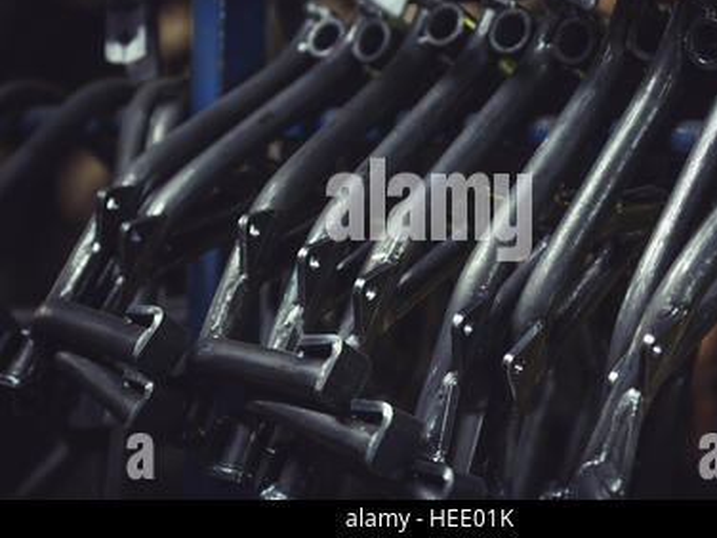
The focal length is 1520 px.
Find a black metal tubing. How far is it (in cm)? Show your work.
Location: (540, 193)
Edge pixels: (418, 414), (635, 6)
Size in the image = √((635 − 418)² + (414 − 6)²) = 462 px
Real size ≈ 42.0 cm
Distance = focal length × real size ÷ size in the image = 1520 × 42.0 ÷ 462 = 138.2 cm
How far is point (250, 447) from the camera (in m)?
1.30
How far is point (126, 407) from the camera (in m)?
1.32
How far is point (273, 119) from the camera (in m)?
1.58
